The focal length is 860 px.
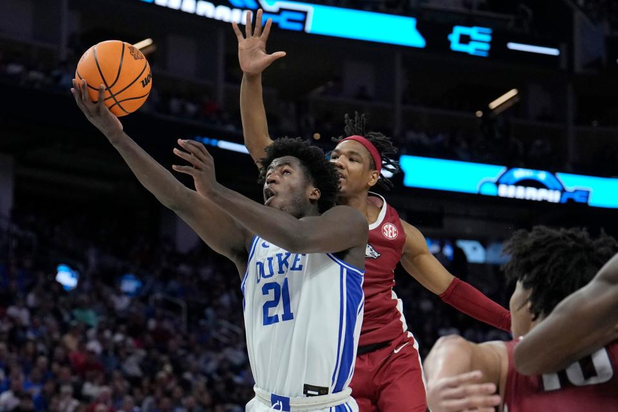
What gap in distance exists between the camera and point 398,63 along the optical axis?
25141 mm

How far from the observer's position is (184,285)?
1794 cm

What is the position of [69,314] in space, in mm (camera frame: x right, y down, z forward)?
(-3873, 1757, 13898)

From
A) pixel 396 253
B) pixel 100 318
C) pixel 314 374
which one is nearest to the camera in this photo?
pixel 314 374

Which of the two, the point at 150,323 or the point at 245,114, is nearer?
the point at 245,114

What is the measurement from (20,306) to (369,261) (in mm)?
9371

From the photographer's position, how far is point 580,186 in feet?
75.2

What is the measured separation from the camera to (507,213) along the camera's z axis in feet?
81.1

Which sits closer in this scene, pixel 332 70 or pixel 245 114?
pixel 245 114

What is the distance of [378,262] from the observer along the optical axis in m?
5.07

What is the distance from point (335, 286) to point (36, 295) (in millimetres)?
10761

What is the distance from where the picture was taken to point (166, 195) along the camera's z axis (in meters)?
4.00

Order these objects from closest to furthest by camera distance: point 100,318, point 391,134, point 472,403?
point 472,403, point 100,318, point 391,134

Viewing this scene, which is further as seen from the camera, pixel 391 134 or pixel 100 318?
pixel 391 134

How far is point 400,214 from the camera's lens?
24.1 metres

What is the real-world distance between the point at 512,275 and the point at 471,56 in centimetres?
2237

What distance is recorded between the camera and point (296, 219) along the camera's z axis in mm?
3752

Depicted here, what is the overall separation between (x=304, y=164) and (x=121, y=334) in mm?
10124

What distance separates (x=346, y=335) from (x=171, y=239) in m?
17.4

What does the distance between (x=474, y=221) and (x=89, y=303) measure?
13.8m

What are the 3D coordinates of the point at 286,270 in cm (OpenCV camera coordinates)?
(-11, 30, 408)

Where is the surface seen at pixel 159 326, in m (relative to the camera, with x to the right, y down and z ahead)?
(-2.64, 2.14, 15.19)

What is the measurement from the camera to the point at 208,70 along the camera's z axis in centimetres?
2297
